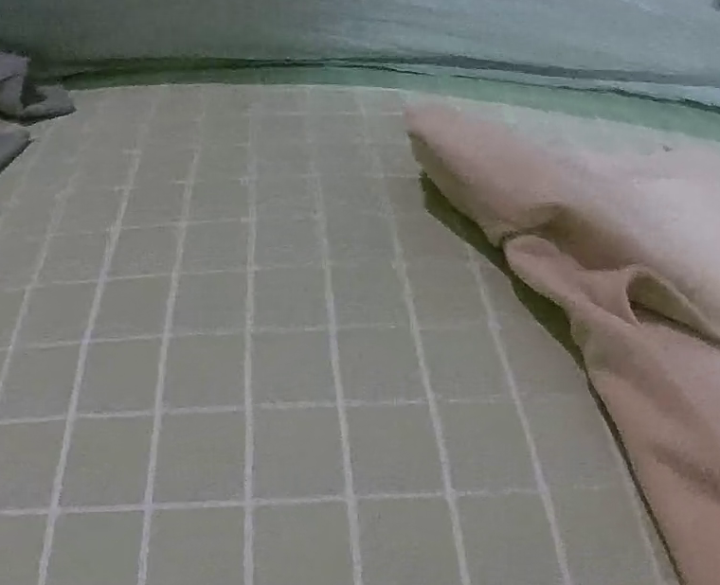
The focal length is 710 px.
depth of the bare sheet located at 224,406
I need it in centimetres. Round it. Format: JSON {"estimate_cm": 29}
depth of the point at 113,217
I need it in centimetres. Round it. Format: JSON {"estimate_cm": 40}
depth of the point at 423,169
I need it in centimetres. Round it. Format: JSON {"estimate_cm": 44}
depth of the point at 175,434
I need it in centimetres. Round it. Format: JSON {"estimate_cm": 27}
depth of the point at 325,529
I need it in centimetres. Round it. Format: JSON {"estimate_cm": 24}
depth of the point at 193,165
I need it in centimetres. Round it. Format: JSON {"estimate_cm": 44}
